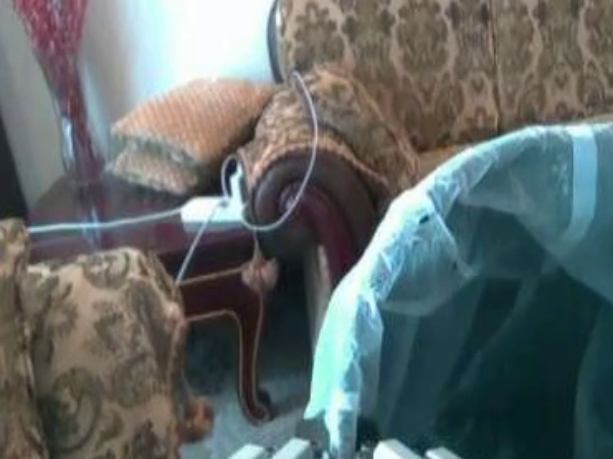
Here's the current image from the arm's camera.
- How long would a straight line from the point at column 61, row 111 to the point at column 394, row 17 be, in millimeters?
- 1251 mm
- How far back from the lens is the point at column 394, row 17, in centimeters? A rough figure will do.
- 190 cm
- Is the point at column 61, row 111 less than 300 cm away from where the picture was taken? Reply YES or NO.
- YES
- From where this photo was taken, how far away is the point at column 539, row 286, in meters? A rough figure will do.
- 0.26 m
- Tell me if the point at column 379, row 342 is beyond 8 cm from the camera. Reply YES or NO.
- YES
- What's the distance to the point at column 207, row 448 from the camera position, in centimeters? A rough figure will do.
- 161 cm
